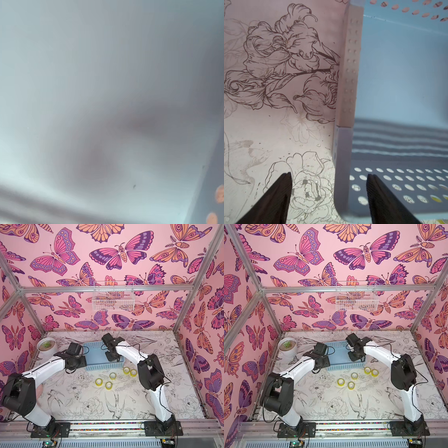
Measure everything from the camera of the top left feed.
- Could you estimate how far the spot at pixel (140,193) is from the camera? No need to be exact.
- 0.16 metres
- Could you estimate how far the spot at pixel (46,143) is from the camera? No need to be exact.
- 0.15 metres
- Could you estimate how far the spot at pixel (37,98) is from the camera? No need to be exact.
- 0.15 metres
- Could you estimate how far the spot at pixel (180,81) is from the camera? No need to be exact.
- 0.16 metres
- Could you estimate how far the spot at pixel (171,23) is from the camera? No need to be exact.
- 0.16 metres
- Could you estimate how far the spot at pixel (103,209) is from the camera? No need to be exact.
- 0.15 metres
